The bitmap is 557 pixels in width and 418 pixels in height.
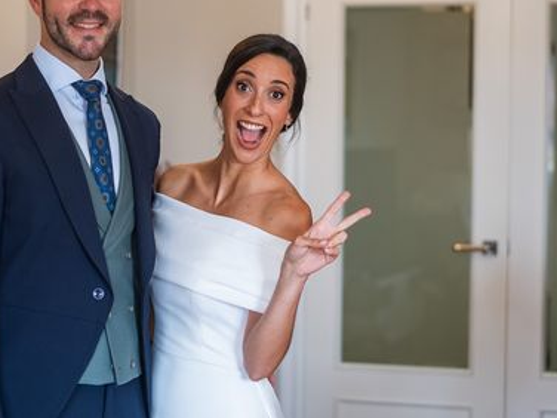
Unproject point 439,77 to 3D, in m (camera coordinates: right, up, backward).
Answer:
(0.63, 0.51, -5.13)

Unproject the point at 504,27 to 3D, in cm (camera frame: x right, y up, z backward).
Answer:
(87, 70, -504)

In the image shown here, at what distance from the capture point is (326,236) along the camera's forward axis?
2315 mm

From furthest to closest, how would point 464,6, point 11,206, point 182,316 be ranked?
point 464,6
point 182,316
point 11,206

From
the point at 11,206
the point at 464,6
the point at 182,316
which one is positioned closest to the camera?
the point at 11,206

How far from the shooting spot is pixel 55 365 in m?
2.20

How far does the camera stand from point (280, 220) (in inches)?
106

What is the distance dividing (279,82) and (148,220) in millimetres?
510

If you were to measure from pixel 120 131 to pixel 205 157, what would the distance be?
2.84 metres

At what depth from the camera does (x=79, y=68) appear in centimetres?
234

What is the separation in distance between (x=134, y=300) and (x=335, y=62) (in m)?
2.94

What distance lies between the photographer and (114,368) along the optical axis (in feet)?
7.48

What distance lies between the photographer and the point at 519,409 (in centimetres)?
502

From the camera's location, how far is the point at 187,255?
8.71 feet

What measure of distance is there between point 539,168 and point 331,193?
817 millimetres

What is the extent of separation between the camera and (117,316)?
231cm

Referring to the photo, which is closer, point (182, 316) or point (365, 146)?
point (182, 316)

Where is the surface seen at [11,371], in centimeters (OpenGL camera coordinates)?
(-46, -28, -221)

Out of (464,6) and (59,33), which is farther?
(464,6)

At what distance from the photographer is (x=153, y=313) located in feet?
8.95

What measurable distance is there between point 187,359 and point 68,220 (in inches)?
21.7

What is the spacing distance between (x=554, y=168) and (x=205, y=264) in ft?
8.94

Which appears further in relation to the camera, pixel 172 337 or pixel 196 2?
pixel 196 2
